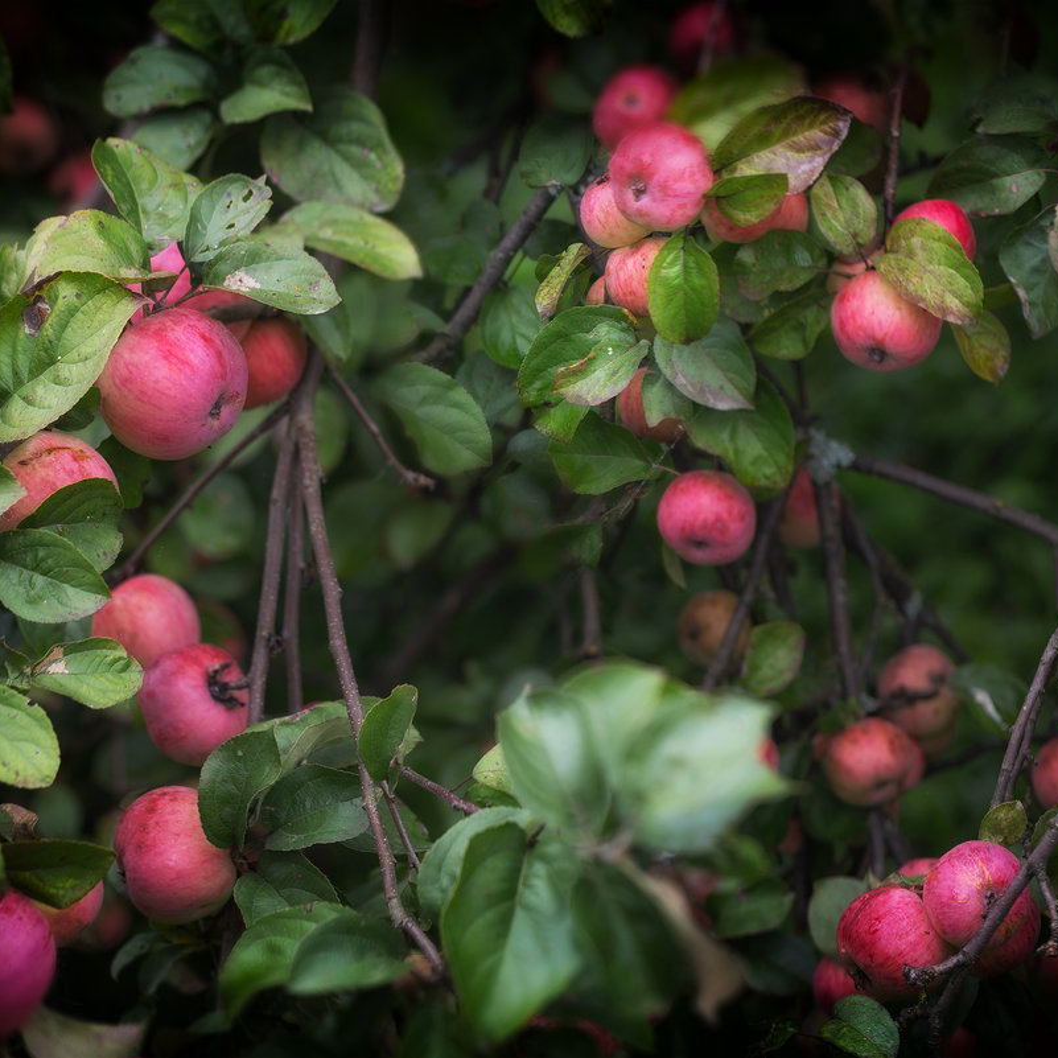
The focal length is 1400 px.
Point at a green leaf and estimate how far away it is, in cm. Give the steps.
Position in the image: (510, 929)
Opposite edges: (501, 1038), (518, 826)
Span in the image = sqrt((518 - 501)^2 + (1038 - 826)^2) = 213 px
Actual span: about 6.4 cm
Distance from the camera = focal length * actual span / span in the image = 1400 * 6.4 / 213 = 42.1 cm
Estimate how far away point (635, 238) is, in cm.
58.2
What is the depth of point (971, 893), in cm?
52.1
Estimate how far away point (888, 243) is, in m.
0.591
